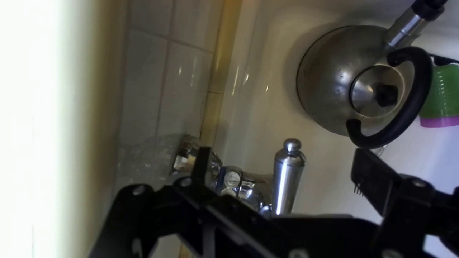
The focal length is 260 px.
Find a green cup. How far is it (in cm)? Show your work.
Position in the image: (443, 93)
Edges: (438, 66), (438, 127)
Apparent size = 127 - 66 = 61 px
Actual size: about 10.3 cm
Depth = focal length * actual size / apparent size = 260 * 10.3 / 61 = 43.9 cm
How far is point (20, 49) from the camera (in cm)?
8.0
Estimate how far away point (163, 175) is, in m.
0.201
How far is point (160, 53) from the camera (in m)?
0.141
